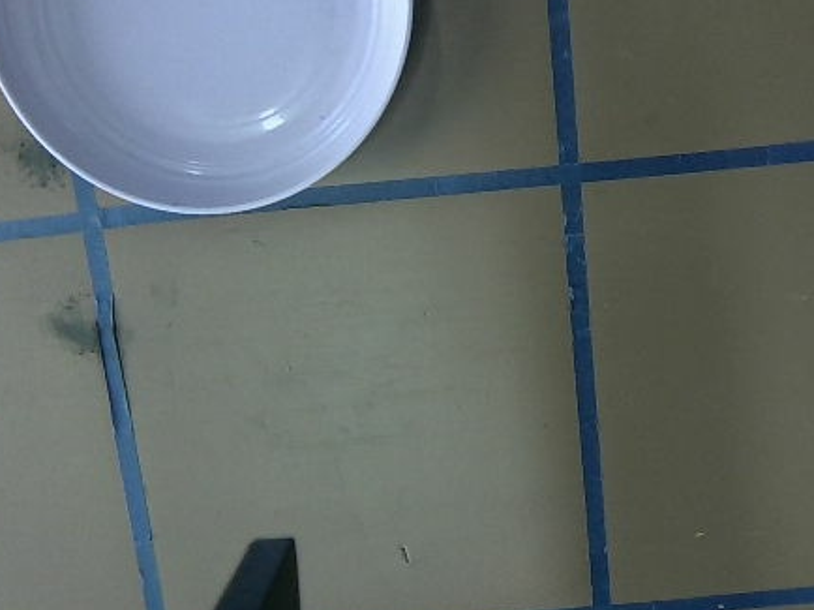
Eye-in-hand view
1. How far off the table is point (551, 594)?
roughly 0 mm
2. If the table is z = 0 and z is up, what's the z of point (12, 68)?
roughly 23 mm
